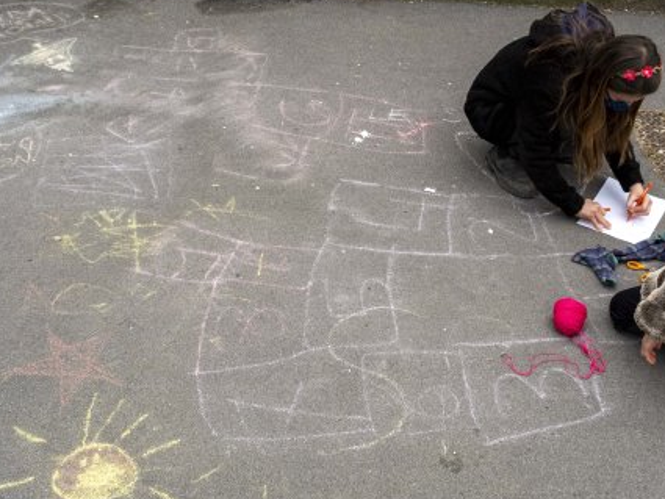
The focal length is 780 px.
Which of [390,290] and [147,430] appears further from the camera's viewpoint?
[390,290]

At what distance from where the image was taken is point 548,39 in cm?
351

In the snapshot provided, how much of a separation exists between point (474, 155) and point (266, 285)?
158 centimetres

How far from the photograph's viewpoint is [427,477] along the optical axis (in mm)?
2709

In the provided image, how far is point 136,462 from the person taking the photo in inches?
108

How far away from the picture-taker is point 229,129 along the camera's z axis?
14.8ft

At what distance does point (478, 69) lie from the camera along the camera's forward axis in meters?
5.31

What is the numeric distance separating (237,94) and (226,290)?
1814 mm

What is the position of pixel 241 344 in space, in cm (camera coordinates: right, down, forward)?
(-36, 38, 318)

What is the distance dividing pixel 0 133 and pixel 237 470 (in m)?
2.64

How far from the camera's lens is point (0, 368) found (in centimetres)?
306

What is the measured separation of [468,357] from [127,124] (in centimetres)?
246

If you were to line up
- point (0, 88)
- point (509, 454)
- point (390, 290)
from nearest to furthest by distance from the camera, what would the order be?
point (509, 454) → point (390, 290) → point (0, 88)

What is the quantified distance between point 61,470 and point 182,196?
5.36 feet

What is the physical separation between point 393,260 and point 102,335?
1.31 metres

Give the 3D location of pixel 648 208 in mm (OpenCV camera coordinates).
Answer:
(1617, -208, 3912)

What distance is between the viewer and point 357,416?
9.53ft

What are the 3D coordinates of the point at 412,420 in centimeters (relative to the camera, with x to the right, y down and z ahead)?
(30, 63, 290)

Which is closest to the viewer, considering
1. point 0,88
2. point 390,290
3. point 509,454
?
point 509,454

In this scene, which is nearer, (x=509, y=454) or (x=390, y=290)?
(x=509, y=454)

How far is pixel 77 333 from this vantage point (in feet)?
10.5

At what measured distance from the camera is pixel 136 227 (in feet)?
12.3

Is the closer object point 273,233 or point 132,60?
point 273,233
